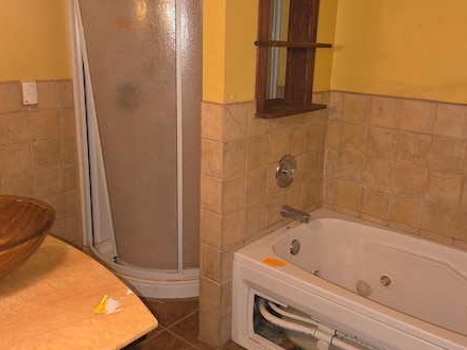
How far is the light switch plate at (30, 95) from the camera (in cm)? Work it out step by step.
Endpoints: (29, 81), (30, 105)
Physical span ≈ 12.2 cm
Span in pixels = √((30 − 29)² + (105 − 81)²) = 24 px
Focal length ≈ 430 px
Depth = focal length × physical span ÷ span in pixels = 430 × 12.2 ÷ 24 = 218.6 cm
